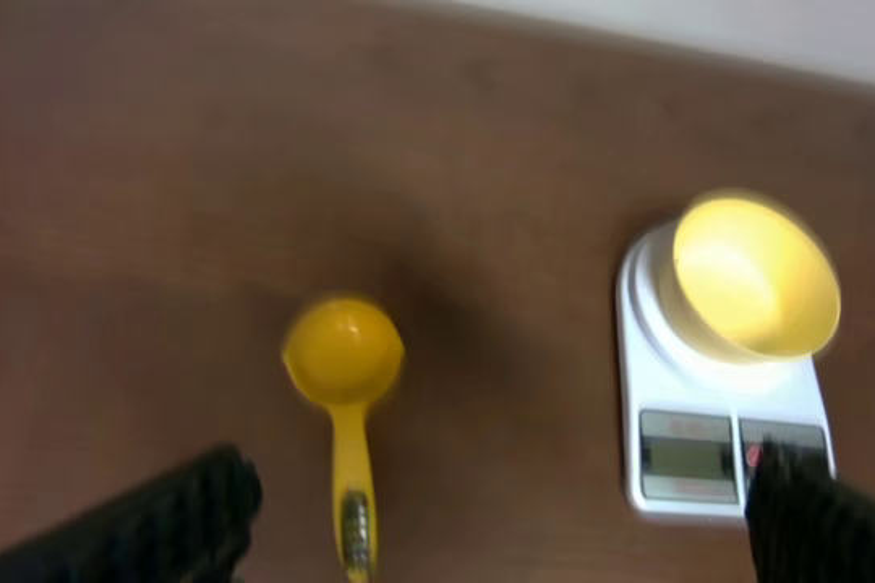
> If I'm looking through this camera, how far away is the yellow scoop at x=344, y=345? Give it in m.
0.319 m.
> how much left or right till im lined up with the yellow scoop at x=344, y=345
Give it in m.
Left by 0.099 m.
> 0.5 m forward along the gripper axis — would that still leave it short of the scale at x=707, y=405?
No.
> Is the scale at x=707, y=405 right of the gripper or left of it?
Right.
